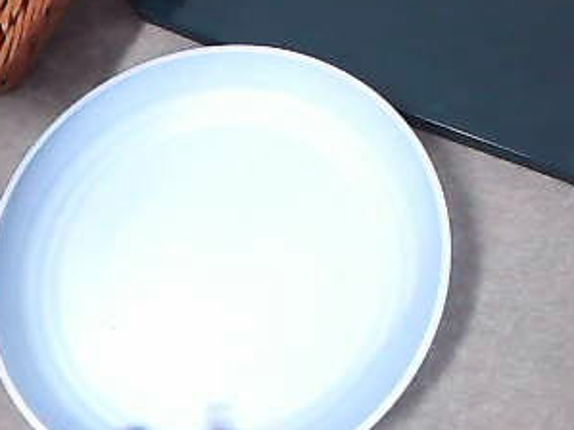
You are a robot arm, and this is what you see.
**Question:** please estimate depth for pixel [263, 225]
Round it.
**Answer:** 39 cm

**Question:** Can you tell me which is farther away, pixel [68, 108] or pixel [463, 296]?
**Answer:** pixel [68, 108]

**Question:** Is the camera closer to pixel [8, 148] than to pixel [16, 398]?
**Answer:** no

